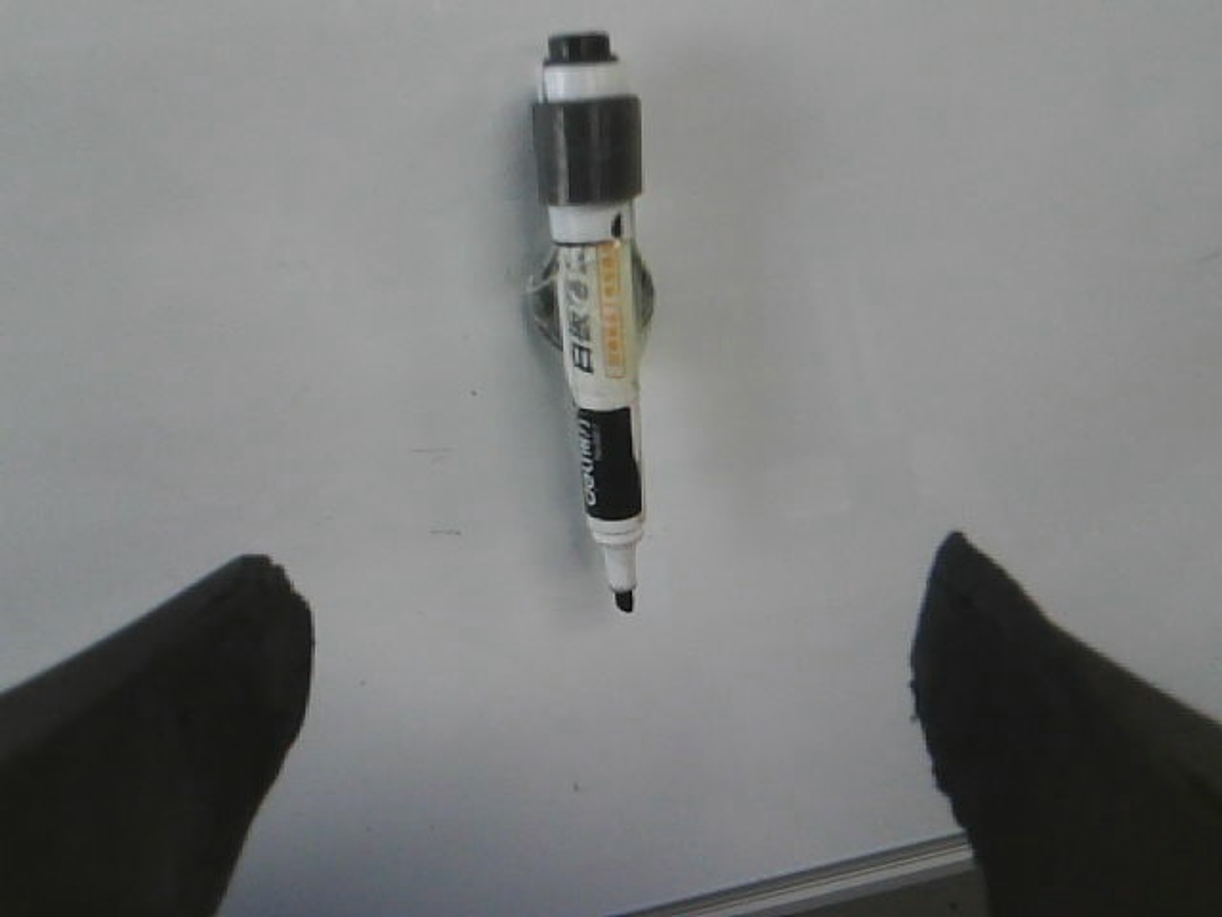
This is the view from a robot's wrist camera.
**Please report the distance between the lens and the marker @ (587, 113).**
Approximately 184 mm

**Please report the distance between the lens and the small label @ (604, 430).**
Approximately 210 mm

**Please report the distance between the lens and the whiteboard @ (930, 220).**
Approximately 234 mm

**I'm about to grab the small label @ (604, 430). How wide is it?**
Approximately 13 mm

